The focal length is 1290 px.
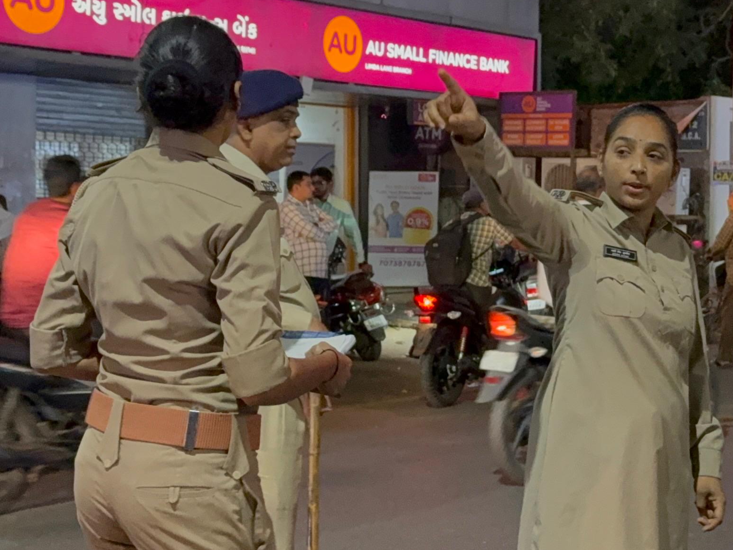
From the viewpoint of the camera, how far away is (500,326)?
771 cm

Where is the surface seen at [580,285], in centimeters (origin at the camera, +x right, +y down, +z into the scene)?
(51, 2, 304)

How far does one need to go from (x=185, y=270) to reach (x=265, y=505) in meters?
0.96

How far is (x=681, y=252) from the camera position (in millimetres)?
3235

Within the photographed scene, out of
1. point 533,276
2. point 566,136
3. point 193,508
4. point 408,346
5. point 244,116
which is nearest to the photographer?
point 193,508

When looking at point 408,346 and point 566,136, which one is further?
point 566,136

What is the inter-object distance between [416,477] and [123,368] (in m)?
5.15

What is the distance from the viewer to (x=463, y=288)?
998 centimetres

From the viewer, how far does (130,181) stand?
2.81 metres

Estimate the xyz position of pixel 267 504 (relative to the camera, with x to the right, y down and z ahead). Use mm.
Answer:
(-302, 707, 4078)

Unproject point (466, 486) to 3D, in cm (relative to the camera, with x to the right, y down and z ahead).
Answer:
(59, 123, 756)

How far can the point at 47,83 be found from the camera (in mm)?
15295

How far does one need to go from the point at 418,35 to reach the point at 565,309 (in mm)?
13760

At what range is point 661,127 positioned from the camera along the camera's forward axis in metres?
3.10

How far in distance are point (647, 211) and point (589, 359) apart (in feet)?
1.35

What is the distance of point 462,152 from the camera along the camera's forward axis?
2774mm

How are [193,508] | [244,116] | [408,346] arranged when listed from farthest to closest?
[408,346] → [244,116] → [193,508]

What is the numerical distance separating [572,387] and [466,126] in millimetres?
724

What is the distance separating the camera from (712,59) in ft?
77.6

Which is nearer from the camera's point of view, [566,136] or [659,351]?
[659,351]

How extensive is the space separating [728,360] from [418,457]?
5256 millimetres

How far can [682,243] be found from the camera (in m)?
3.26

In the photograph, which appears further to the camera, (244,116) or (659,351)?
(244,116)
